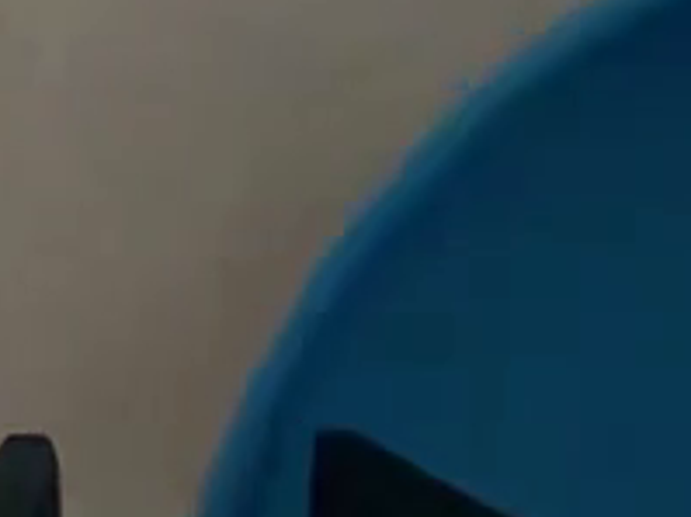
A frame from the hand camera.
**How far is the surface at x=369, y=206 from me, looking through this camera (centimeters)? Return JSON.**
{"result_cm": 17.3}

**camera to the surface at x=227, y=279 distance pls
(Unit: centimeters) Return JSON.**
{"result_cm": 17.6}

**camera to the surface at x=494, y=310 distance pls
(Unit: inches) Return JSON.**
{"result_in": 6.7}

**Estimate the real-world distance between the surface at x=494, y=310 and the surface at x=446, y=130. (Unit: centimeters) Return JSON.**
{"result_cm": 2.7}

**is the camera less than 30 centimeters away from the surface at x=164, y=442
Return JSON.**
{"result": true}

